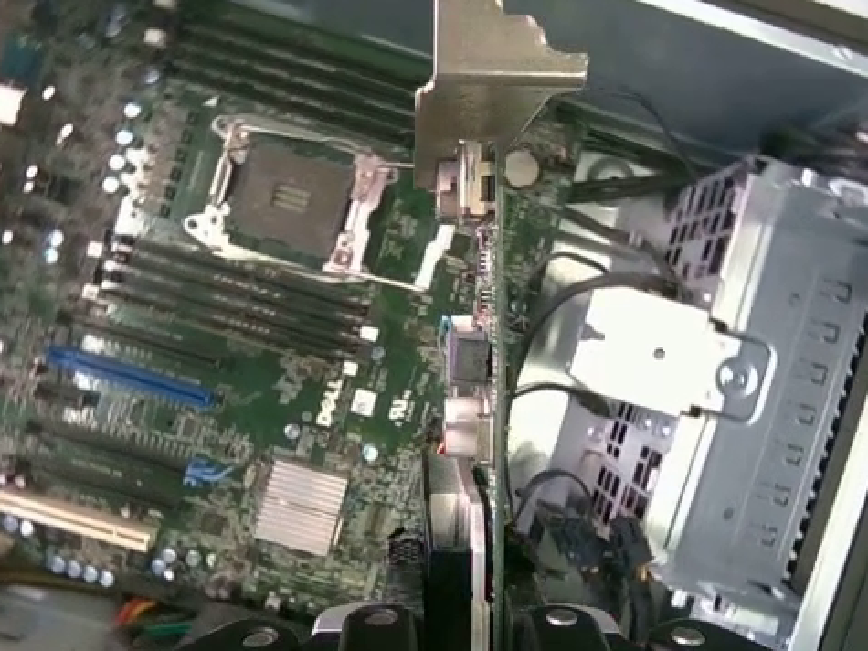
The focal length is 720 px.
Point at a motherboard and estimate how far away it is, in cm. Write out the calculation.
Pixel: (220, 350)
Opposite edges: (175, 583), (258, 13)
Size in pixels = √((258 - 175)² + (583 - 13)²) = 576 px
True size ≈ 31.1 cm
Depth = focal length × true size / size in pixels = 720 × 31.1 / 576 = 38.9 cm
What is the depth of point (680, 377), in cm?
31.7
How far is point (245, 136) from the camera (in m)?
0.38
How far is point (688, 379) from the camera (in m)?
0.32
